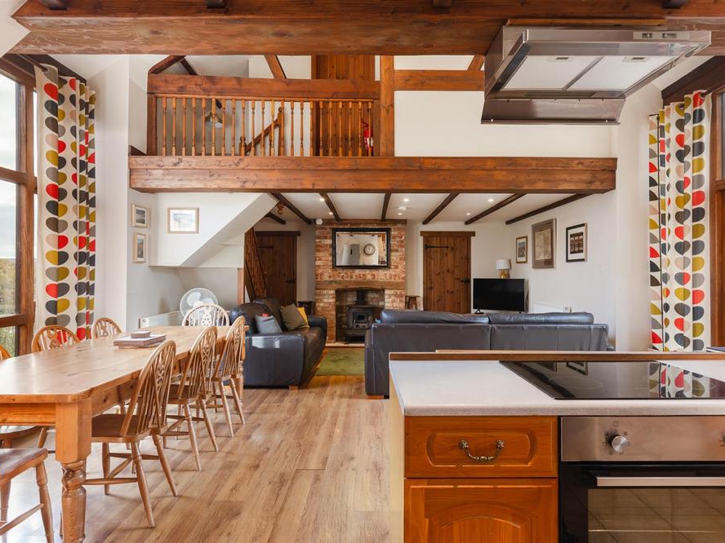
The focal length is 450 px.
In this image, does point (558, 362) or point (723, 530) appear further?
point (558, 362)

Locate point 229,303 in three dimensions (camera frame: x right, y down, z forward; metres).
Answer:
(-1.95, 0.47, 6.55)

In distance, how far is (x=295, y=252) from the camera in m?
9.13

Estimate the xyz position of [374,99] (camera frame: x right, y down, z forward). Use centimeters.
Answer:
(14, -202, 521)

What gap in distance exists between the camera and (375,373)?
4.41 metres

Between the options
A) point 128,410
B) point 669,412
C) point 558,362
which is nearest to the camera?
point 669,412

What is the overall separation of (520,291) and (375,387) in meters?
4.14

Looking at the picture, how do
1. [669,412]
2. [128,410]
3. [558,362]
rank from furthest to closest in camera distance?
[128,410] > [558,362] > [669,412]

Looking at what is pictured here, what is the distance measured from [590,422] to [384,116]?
4.31 meters

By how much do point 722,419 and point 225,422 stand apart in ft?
11.3

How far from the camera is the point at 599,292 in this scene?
518cm

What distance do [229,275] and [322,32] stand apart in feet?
16.0

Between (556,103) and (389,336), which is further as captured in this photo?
(389,336)

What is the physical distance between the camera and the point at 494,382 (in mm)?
1486

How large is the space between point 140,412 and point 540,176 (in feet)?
14.2

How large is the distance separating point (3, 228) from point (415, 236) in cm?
655

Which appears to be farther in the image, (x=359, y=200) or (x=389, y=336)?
(x=359, y=200)

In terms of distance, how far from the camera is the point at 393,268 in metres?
8.37

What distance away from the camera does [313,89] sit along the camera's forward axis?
5.25 meters

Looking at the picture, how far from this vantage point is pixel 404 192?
5025mm

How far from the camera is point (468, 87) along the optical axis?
4.97 metres

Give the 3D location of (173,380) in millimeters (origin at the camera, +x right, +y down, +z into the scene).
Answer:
(-1516, 876, 3614)

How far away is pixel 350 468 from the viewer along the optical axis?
2.84 m
